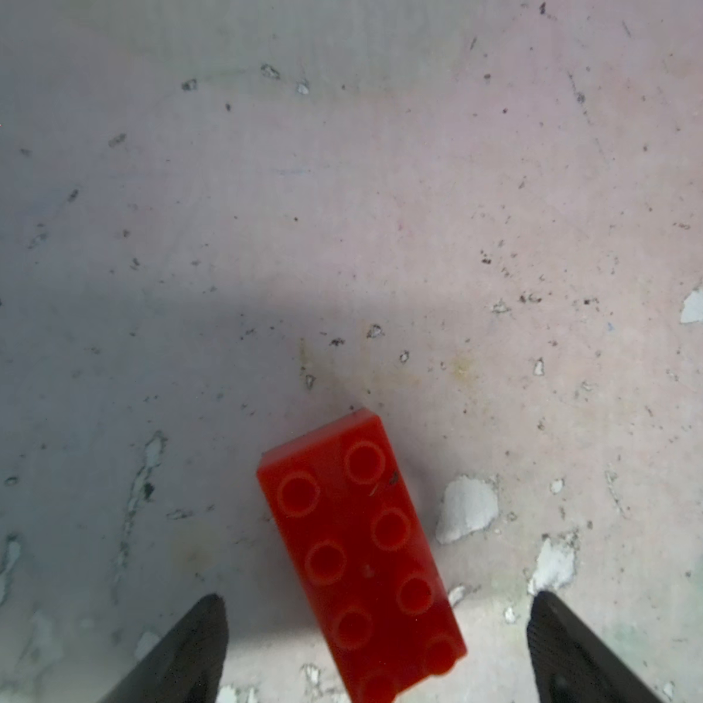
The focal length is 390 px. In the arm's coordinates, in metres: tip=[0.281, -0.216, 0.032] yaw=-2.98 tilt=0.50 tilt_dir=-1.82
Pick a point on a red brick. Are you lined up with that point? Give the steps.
Red brick: at (362, 560)
Spot straight below the gripper: (376, 599)
Error right in the picture ≈ -0.003 m
Error up in the picture ≈ 0.010 m
Picture right, in the arm's axes = (cos(yaw), sin(yaw)) = (cos(-2.98), sin(-2.98)) = (-0.987, -0.161)
Picture up, in the arm's axes = (-sin(yaw), cos(yaw)) = (0.161, -0.987)
Move = error right * picture right + error up * picture up = -0.003 * (-0.987, -0.161) + 0.010 * (0.161, -0.987) = (0.005, -0.009) m
Target = tip + move = (0.281, -0.216) + (0.005, -0.009) = (0.286, -0.225) m
Length of the move = sqrt(0.005^2 + (-0.009)^2) = 0.010 m
Lined up (within 0.02 m)? 0.010 < 0.02, so yes
